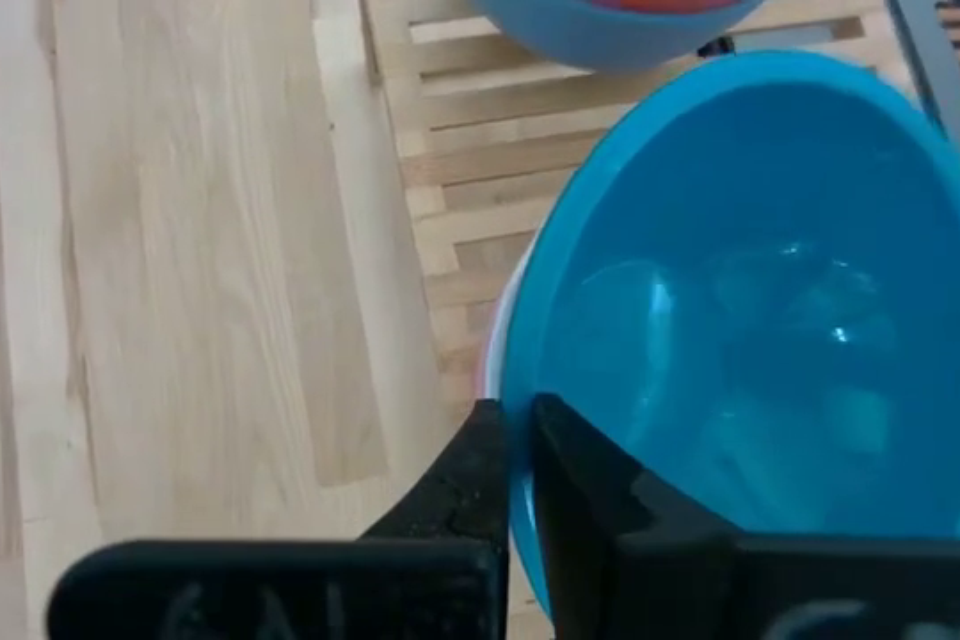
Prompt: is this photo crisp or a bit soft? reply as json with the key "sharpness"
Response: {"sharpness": "a bit soft"}

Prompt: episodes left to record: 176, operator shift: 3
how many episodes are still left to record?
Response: 176 episodes

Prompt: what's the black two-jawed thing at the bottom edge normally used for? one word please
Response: gripping

Prompt: How far sideways, vertically and forward or back is the blue bowl located at (770,303) from the tool tip (cm)? Reply in plain English.
Response: Estimate: 8.4cm to the right, 0.2cm up and 6.5cm forward.

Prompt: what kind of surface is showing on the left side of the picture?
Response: a light wooden surface

